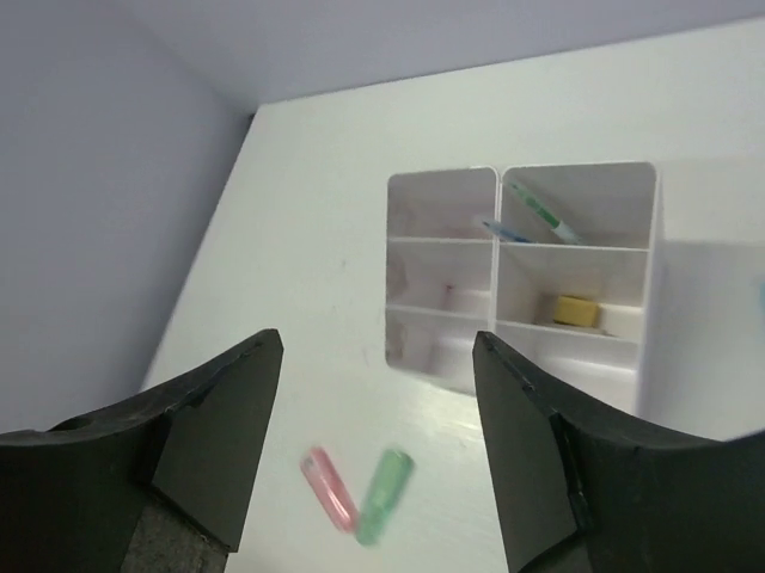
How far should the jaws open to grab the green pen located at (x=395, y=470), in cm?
That'd be about 2.8 cm.
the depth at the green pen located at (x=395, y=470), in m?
Estimated at 0.411 m.
